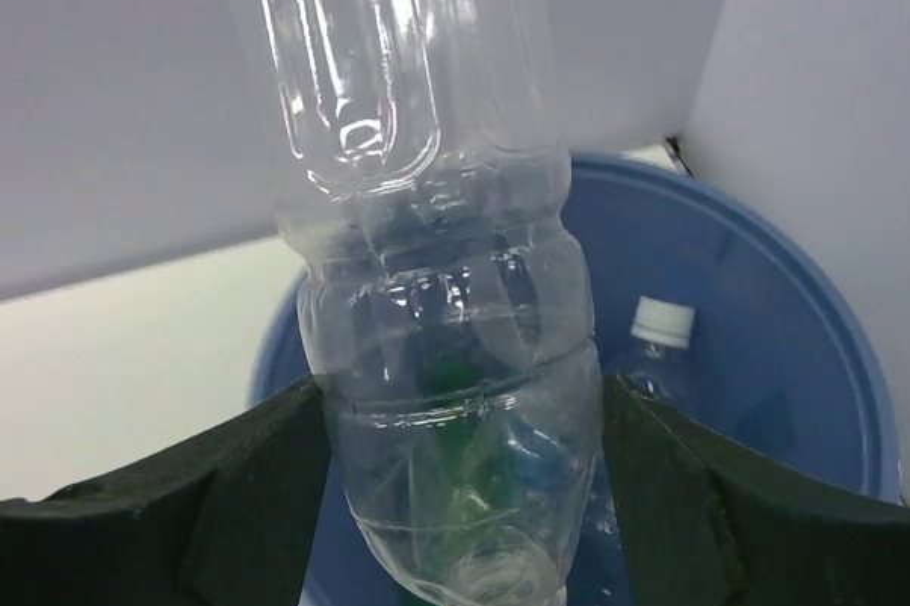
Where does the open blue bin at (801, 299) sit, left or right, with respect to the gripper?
Right
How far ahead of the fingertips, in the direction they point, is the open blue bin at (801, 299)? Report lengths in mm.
Roughly 87 millimeters
